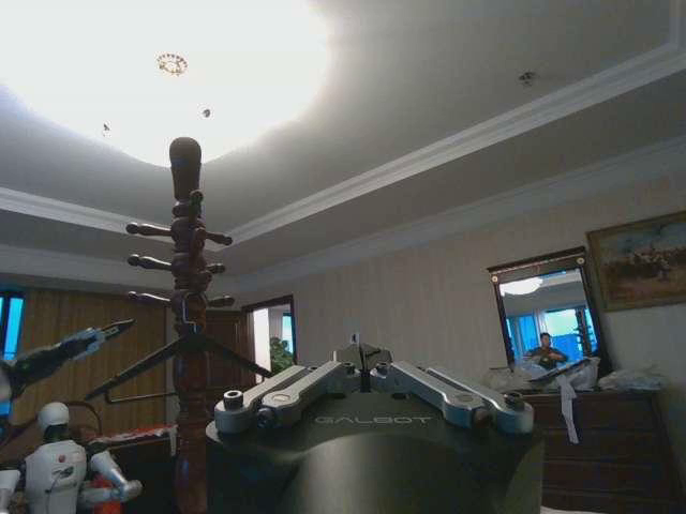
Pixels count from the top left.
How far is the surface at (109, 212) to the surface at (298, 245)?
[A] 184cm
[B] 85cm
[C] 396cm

A

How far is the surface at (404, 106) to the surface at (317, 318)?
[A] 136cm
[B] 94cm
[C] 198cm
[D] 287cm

D

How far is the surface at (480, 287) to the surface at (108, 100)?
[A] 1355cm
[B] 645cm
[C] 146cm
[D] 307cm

D

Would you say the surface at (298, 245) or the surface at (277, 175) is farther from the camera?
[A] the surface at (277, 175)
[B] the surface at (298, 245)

B

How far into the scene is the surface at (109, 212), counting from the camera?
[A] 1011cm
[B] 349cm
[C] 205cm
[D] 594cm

B

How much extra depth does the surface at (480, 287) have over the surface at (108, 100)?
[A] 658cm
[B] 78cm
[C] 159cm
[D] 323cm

C

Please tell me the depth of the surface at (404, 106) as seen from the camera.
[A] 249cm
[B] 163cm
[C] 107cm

A

